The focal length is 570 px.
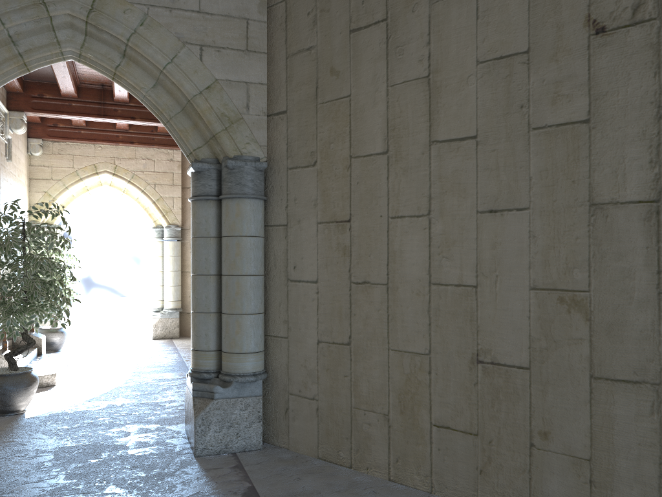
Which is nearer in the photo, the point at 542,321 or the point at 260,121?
the point at 542,321

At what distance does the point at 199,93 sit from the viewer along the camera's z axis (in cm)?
334

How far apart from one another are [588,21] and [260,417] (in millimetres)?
2635

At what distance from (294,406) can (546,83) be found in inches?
86.4

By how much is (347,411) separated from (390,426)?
0.96 ft

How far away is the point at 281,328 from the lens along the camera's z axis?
3495 millimetres

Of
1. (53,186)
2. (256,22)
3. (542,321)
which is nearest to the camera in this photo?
(542,321)

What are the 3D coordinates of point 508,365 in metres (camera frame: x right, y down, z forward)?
(0.78, 0.40, 2.52)

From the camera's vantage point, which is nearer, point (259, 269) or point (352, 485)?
point (352, 485)

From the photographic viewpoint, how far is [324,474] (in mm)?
3049

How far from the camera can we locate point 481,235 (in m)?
2.60

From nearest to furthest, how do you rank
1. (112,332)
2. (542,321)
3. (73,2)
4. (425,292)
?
(542,321)
(425,292)
(73,2)
(112,332)

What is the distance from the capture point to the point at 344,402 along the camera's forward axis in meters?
3.16

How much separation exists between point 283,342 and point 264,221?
76 cm

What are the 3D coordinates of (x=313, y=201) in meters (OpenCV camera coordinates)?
(-0.10, -0.42, 3.31)

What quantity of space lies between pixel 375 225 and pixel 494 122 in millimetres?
791

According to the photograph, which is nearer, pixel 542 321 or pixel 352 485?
pixel 542 321

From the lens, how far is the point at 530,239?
2.45 m

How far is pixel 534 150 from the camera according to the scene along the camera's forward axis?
2436 mm

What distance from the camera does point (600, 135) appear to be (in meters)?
2.26

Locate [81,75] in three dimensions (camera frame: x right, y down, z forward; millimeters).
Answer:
(-2894, -2318, 6649)

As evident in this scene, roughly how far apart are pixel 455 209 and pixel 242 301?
1399mm

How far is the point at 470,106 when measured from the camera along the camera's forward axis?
2.63 m
